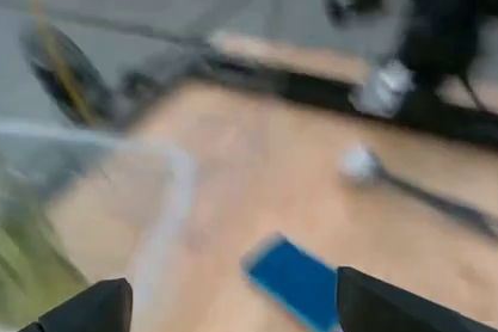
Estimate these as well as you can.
In the left-right direction, the blue sponge located at <288, 272> is displaced from the claw by 8.3 centimeters to the right.
The side of the gripper that the brush handle located at <479, 221> is on is the right.
Depth-wise, along the approach, the brush handle located at <479, 221> lies in front of the fingers by 29.2 centimeters.
